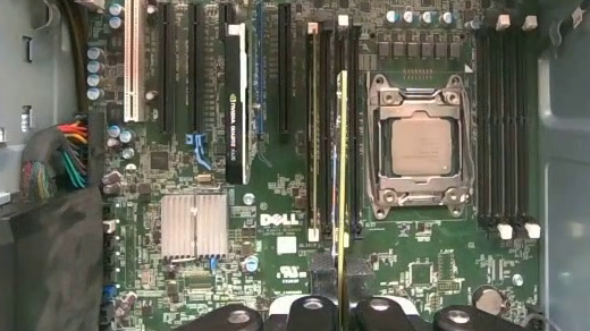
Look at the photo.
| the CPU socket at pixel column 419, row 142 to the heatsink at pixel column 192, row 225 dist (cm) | 16.6 |
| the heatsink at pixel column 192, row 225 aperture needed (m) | 0.043 |
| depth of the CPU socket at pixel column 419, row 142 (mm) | 317 |
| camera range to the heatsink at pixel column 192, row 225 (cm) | 30.2 |
